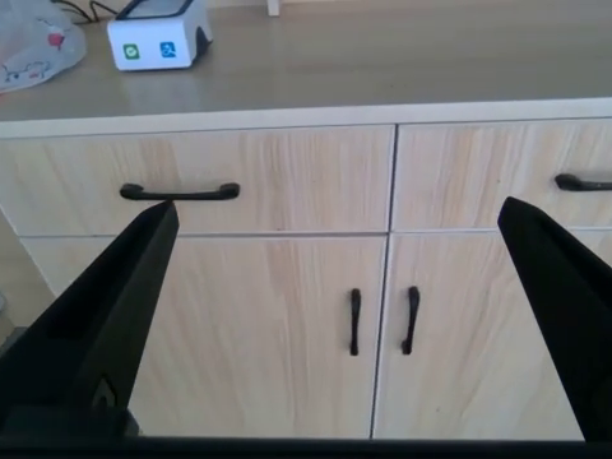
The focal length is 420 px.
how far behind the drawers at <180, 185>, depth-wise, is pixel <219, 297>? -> 97 mm
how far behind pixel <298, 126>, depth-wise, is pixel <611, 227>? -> 80 mm
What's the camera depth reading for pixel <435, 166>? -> 348 mm
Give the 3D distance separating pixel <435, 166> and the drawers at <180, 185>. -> 219 mm
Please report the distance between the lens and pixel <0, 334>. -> 1309 mm
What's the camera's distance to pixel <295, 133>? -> 327 mm
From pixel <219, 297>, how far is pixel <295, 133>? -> 220 mm
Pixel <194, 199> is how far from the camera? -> 361 mm
